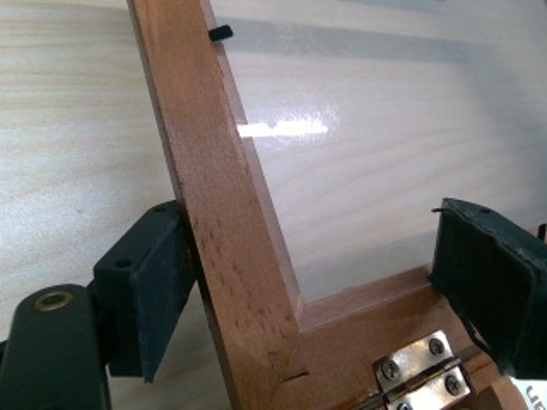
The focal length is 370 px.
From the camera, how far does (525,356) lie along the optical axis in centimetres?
6.8

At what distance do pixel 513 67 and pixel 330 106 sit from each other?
201 mm

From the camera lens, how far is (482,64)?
0.27 metres

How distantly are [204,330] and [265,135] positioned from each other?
0.09m

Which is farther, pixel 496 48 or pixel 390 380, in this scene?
pixel 496 48

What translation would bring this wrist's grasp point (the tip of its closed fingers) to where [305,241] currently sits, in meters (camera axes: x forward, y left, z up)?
(0.036, 0.000, -0.007)

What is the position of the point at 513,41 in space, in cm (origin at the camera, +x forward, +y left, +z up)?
(31.2, -20.7, 14.1)

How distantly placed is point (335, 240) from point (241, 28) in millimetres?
119

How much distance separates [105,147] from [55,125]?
18 mm

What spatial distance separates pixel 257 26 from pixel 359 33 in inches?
2.82

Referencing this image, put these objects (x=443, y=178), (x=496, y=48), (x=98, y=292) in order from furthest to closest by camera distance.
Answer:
(x=496, y=48), (x=443, y=178), (x=98, y=292)

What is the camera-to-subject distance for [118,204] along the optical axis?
129 mm

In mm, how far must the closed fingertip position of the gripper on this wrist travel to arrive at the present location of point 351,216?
55

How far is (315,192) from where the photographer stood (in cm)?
16.2

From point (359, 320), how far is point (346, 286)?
0.07 m

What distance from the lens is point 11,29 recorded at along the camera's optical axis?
143mm

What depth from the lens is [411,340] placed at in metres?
0.08

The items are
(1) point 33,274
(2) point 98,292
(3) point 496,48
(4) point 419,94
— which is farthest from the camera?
(3) point 496,48

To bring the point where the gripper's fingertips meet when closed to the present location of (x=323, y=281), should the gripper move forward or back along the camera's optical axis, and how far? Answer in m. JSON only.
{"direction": "forward", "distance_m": 0.031}

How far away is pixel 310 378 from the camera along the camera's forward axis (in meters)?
0.07

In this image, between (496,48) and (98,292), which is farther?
(496,48)

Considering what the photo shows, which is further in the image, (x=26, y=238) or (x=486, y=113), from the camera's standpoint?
(x=486, y=113)

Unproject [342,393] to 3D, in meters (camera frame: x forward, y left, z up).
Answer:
(0.071, -0.013, -0.037)

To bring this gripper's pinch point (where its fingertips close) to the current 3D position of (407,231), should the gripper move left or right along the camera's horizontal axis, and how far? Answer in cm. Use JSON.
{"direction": "right", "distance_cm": 5.0}

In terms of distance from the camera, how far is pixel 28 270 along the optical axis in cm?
11.1

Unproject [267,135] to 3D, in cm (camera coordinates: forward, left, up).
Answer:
(16.6, 0.3, 3.1)

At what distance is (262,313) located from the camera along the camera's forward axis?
0.07 metres
